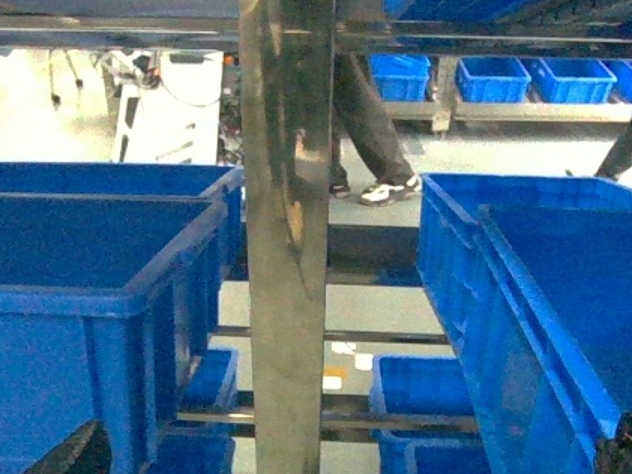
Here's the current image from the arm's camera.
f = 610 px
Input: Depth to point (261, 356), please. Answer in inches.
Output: 12.0 in
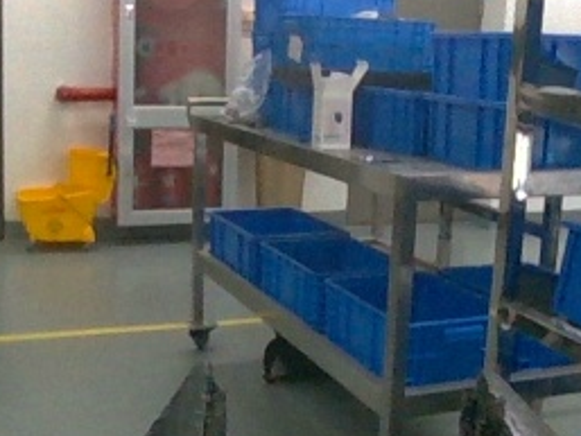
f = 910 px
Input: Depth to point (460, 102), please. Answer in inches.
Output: 87.5 in
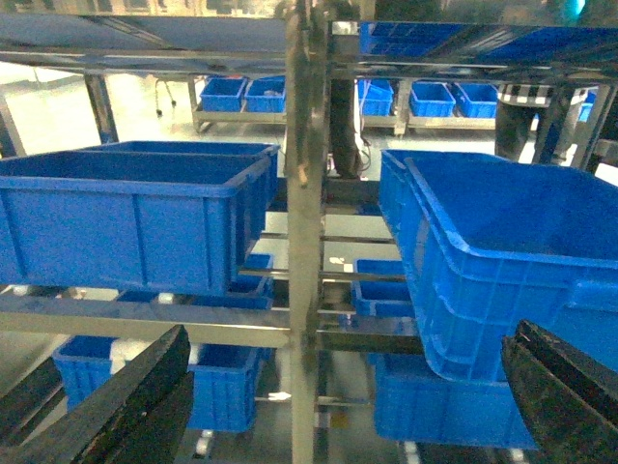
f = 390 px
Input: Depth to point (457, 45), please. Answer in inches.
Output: 20.8 in
